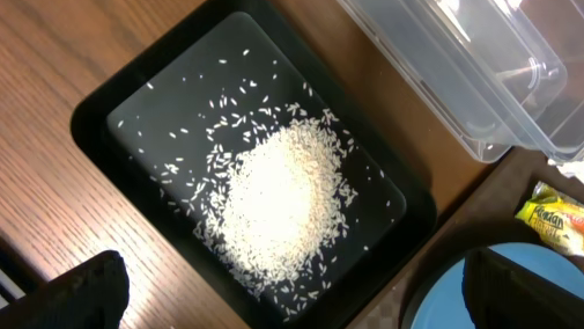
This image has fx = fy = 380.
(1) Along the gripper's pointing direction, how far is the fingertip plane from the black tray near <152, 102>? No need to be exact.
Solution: about 0.24 m
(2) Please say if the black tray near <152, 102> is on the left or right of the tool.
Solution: left
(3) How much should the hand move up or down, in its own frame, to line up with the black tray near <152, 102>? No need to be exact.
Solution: 0.05 m down
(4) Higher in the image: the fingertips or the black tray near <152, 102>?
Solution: the black tray near <152, 102>
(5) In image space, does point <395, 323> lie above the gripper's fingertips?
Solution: no
